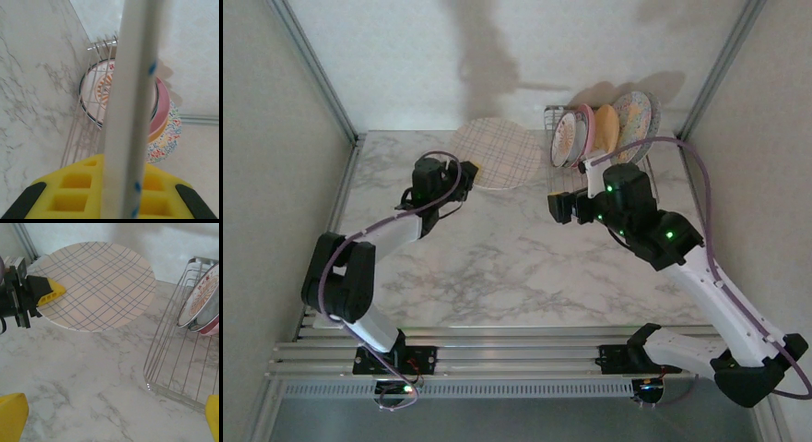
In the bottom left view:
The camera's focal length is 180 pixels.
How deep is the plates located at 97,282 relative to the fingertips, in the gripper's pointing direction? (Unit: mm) 308 mm
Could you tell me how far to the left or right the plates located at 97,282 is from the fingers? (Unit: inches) 1.6 in to the left
